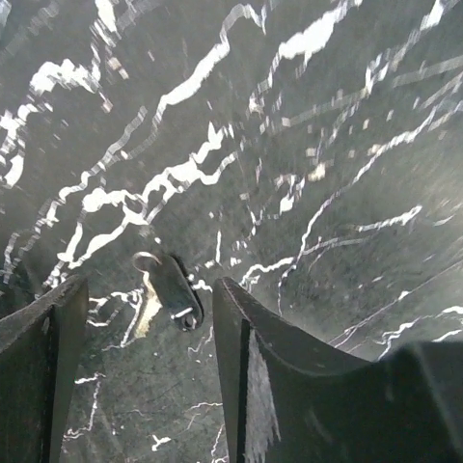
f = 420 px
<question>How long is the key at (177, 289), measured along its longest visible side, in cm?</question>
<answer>5.3 centimeters</answer>
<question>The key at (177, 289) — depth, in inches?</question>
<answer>9.8 inches</answer>
